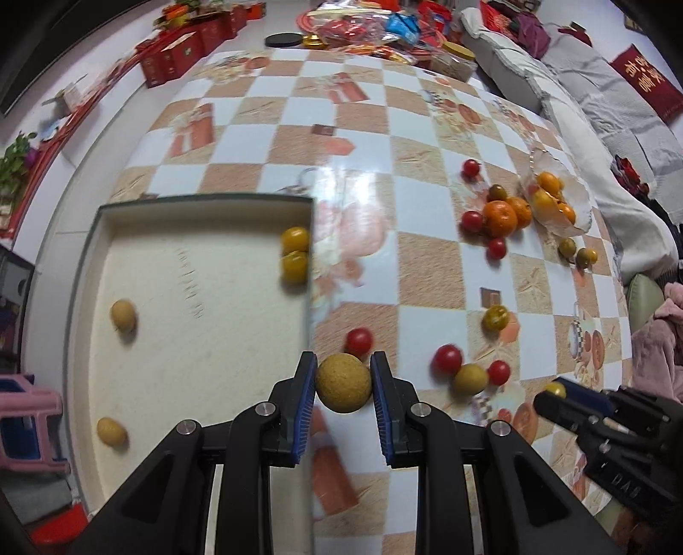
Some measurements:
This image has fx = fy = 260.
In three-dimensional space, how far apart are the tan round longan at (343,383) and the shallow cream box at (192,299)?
About 14.0 cm apart.
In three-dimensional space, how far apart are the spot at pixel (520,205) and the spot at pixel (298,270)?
About 23.3 cm apart.
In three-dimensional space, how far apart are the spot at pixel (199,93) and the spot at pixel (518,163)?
About 46.8 cm apart.
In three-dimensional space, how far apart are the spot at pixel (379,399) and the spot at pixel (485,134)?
About 39.2 cm apart.
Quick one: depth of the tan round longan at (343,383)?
About 10.3 cm.
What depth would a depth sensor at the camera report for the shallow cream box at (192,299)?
Roughly 17.6 cm from the viewpoint.
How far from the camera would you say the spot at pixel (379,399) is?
About 8.9 cm.
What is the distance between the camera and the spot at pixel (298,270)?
The spot at pixel (298,270) sits about 18.0 cm away.
